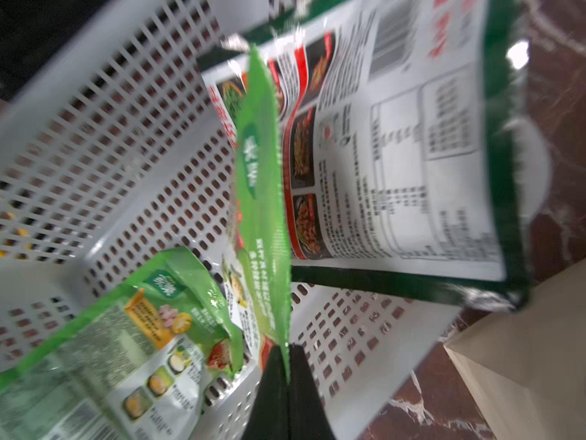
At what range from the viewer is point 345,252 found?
14.3 centimetres

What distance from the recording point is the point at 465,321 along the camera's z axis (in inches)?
8.61

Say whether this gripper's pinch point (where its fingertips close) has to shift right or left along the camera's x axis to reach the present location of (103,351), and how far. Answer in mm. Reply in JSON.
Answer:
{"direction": "left", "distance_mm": 141}

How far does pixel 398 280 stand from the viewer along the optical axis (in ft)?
0.439

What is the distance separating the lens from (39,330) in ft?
0.655

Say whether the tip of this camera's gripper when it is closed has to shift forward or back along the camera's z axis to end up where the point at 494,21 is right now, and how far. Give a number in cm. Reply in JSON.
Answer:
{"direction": "back", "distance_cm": 1.7}

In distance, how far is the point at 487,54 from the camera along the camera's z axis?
0.078 metres

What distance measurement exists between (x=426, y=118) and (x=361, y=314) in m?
0.116

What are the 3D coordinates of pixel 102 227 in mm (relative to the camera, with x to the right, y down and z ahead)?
(-185, 6, 235)

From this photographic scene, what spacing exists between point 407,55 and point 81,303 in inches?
12.47

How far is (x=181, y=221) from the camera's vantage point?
24.4 cm

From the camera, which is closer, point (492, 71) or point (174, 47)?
point (492, 71)

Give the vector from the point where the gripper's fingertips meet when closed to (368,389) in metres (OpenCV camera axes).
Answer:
(0.038, 0.027, 0.025)

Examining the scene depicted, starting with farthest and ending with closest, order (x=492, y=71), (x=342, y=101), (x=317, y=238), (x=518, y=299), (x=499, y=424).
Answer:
(x=499, y=424) > (x=317, y=238) > (x=342, y=101) > (x=518, y=299) > (x=492, y=71)

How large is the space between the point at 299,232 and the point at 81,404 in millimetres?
180

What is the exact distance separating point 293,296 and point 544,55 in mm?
326

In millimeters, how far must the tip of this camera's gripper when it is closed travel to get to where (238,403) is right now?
153

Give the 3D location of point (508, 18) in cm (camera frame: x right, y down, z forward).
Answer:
(6.6, -5.8, 7.6)

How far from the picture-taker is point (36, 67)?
0.710ft

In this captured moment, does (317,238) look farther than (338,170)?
Yes

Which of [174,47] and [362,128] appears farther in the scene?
[174,47]

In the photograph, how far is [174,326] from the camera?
0.686 ft

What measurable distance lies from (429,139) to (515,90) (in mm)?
26

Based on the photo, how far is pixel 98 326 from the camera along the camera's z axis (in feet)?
0.616

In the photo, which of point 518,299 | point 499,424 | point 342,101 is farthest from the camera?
point 499,424

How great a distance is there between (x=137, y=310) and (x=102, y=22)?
195 mm

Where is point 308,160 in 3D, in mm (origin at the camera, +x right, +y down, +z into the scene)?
(9, -33, 146)
